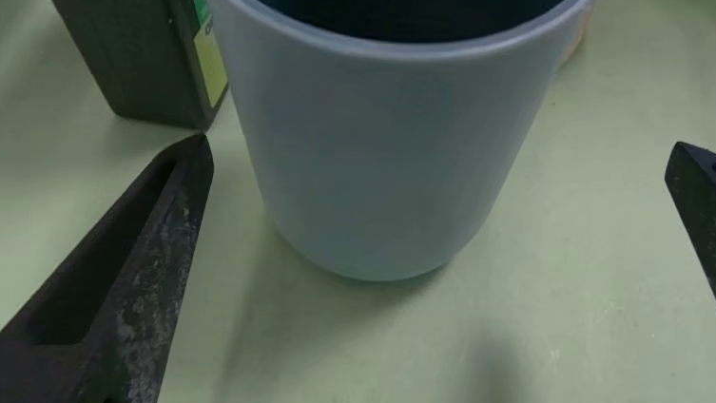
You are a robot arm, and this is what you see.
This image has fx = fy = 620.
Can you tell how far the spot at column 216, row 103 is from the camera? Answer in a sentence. The spot at column 216, row 103 lies at roughly 20.0 cm from the camera.
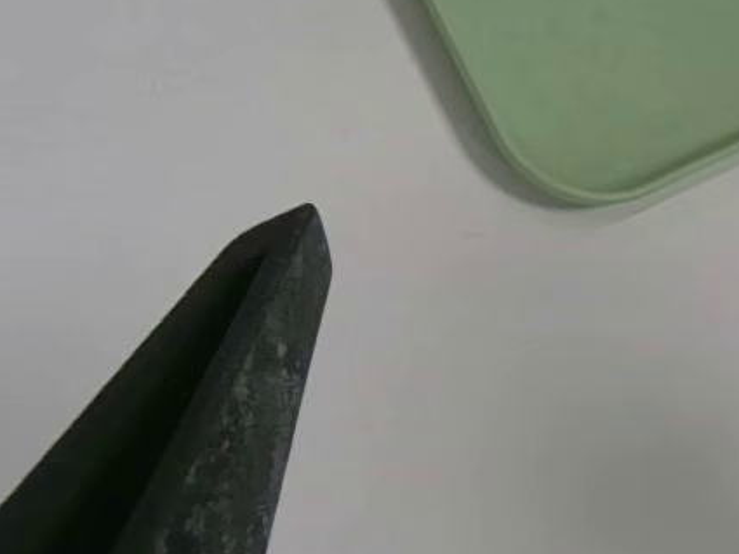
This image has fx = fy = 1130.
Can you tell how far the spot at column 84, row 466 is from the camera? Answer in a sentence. The spot at column 84, row 466 lies at roughly 9.2 cm from the camera.
